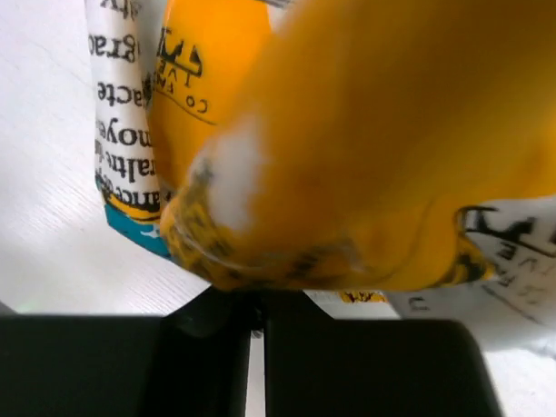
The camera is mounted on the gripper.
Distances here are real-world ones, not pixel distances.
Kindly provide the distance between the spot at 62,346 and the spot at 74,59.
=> 128 mm
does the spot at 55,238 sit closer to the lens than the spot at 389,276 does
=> no
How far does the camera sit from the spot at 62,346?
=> 31 mm
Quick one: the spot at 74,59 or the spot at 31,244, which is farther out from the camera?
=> the spot at 31,244
